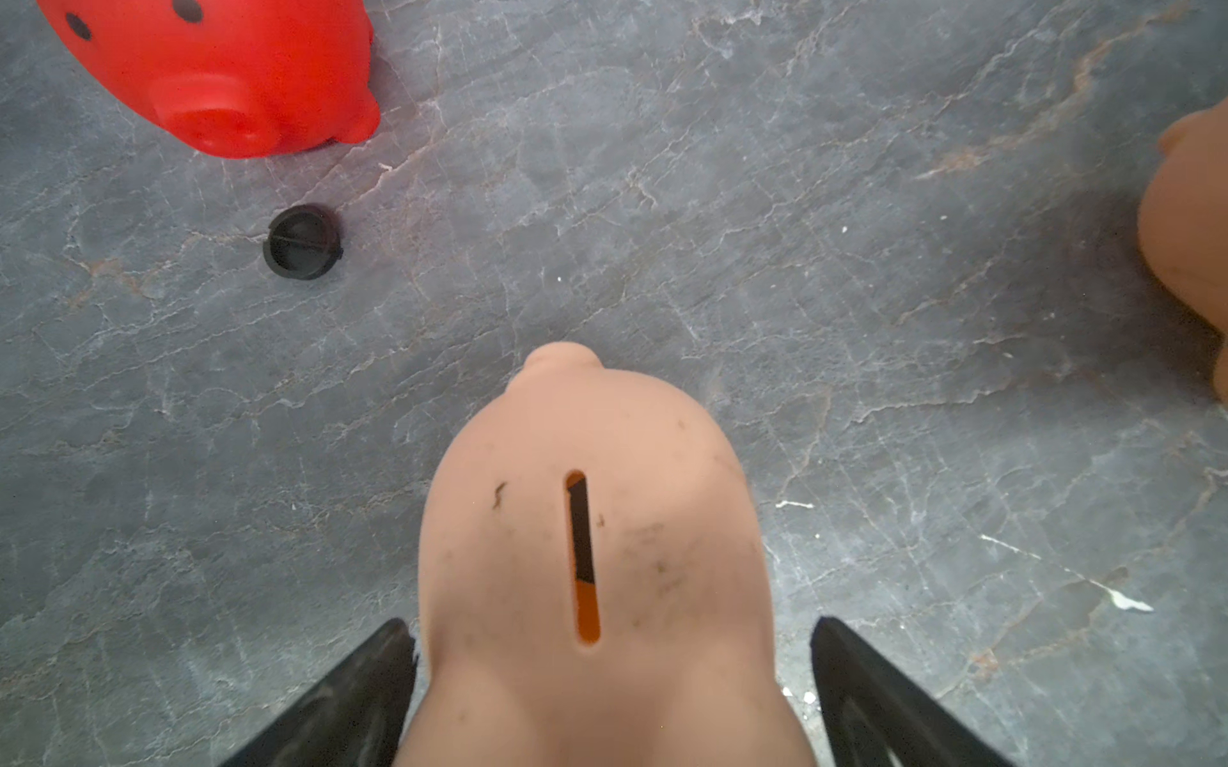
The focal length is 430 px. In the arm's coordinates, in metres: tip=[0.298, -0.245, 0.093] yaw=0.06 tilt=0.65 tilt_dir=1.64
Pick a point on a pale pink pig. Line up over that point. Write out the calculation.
Pale pink pig: pixel (591, 532)
Spot straight below the gripper: (610, 630)
Error right in the image ≈ -0.004 m
Error up in the image ≈ 0.021 m
Image right, in the arm's axes = (cos(yaw), sin(yaw)) = (cos(0.06), sin(0.06)) = (0.998, 0.060)
Image up, in the arm's axes = (-sin(yaw), cos(yaw)) = (-0.060, 0.998)
Move = error right * image right + error up * image up = -0.004 * (0.998, 0.060) + 0.021 * (-0.060, 0.998) = (-0.005, 0.021) m
Target = tip + move = (0.298, -0.245) + (-0.005, 0.021) = (0.293, -0.224) m
Distance to move = sqrt((-0.005)^2 + 0.021^2) = 0.022 m
Lined up already (within 0.02 m)? 0.022 >= 0.02, so no
